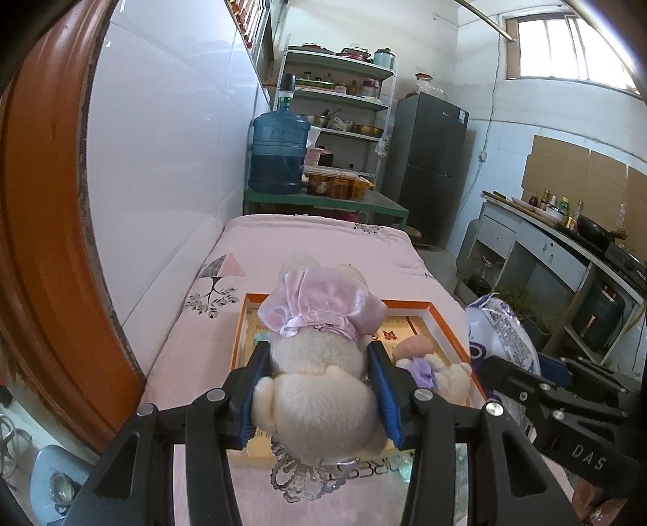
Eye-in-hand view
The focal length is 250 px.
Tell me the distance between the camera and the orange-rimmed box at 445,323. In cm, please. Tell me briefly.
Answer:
34.9 cm from the camera.
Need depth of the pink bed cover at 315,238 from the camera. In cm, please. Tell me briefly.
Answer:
63.0 cm.
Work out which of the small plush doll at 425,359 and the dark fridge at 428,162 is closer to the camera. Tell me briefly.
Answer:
The small plush doll is the nearer one.
